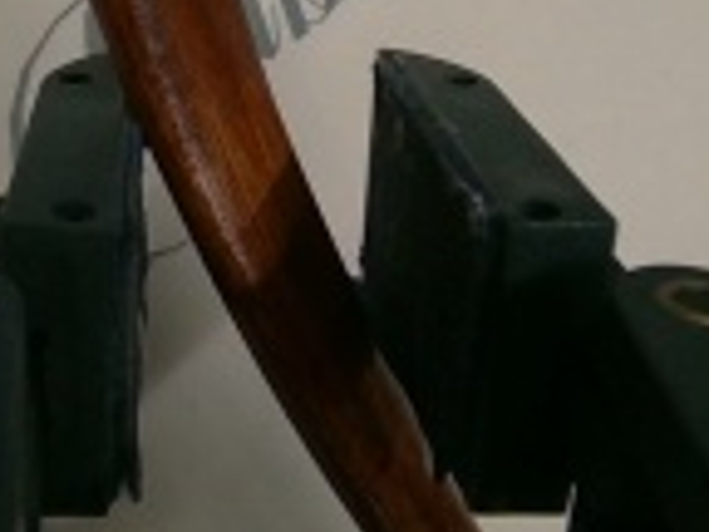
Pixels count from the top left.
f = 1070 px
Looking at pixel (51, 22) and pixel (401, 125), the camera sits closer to pixel (401, 125).
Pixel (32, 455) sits 65 mm from the camera.
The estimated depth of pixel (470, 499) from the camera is 88 mm.
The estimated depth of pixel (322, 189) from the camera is 134 mm.
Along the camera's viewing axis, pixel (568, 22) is 161 mm out.
